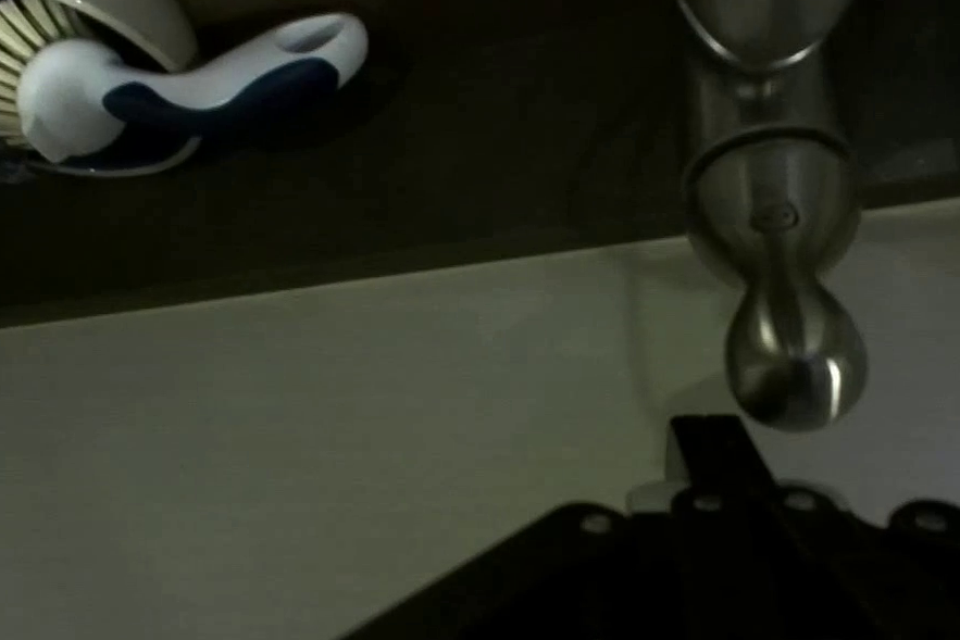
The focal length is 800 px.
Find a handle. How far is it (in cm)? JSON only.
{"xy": [303, 57], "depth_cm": 32.3}
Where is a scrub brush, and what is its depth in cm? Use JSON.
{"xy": [57, 95], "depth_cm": 31.5}
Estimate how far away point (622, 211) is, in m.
0.347
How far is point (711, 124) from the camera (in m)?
0.223
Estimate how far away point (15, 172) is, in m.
0.366
